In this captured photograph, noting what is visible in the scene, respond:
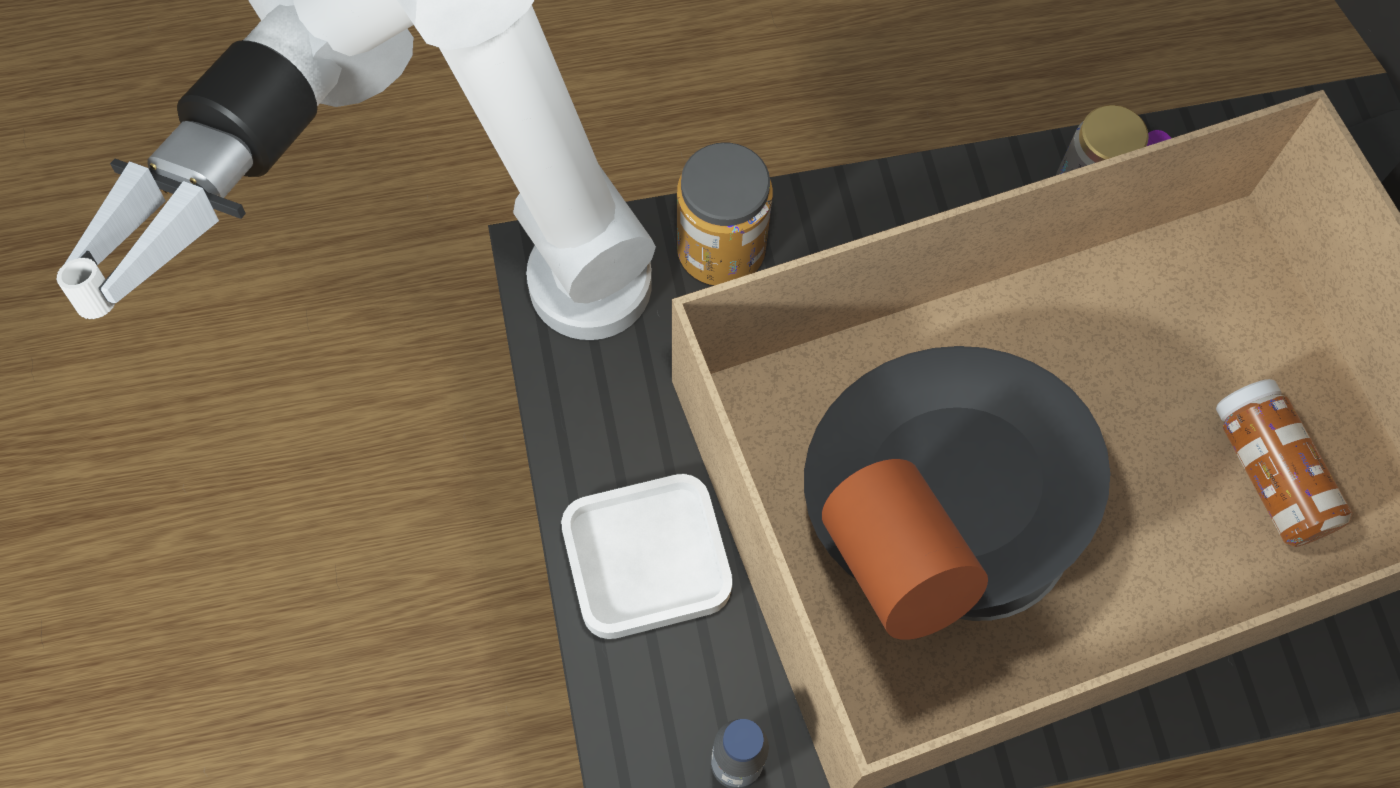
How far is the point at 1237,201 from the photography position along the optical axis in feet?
4.633

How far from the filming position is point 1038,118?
7.087 feet

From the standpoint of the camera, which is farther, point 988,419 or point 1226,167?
point 1226,167

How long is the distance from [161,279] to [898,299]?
1.170 metres

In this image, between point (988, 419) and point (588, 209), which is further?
point (988, 419)

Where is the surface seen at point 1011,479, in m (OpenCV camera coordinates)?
(0.259, 0.071, 1.213)

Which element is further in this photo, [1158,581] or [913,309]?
[913,309]

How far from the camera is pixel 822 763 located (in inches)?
47.16

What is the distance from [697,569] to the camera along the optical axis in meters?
1.263

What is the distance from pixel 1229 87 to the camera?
2.187m

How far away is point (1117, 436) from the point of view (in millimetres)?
1317

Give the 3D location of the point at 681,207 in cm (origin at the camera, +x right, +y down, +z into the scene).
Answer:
(-1.6, -16.4, 127.9)

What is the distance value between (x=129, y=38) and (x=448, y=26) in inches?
60.74

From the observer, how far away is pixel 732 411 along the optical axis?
1.320 metres

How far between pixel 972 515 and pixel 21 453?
134.2 centimetres

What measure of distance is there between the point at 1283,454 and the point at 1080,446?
192mm

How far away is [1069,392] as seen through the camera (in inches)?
48.34
